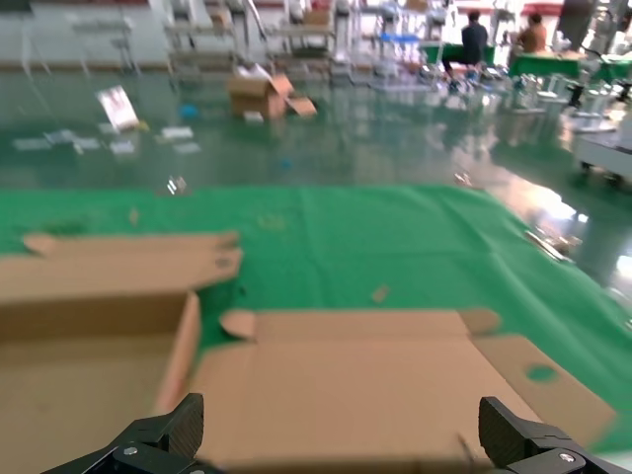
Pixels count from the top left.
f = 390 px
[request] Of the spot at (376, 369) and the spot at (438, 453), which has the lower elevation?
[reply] the spot at (376, 369)
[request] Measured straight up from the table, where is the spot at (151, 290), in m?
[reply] about 0.05 m
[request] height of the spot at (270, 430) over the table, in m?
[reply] about 0.04 m
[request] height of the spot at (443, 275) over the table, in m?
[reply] about 0.00 m
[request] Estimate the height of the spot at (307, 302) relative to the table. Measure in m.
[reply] about 0.00 m
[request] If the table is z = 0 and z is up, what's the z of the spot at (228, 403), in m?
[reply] about 0.03 m
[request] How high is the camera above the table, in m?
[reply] about 0.29 m
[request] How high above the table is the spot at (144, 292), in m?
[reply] about 0.05 m
